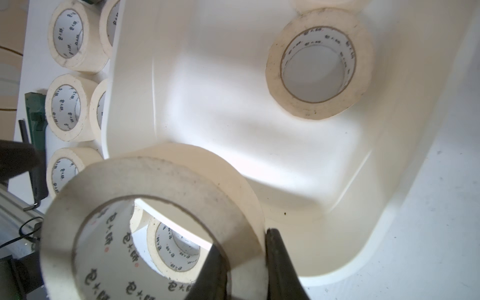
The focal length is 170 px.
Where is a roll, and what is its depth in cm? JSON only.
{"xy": [320, 59], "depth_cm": 22.3}
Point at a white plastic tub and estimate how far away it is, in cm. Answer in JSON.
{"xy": [330, 172], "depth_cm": 22.4}
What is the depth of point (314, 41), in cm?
21.7
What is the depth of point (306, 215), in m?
0.231
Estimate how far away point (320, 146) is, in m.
0.227
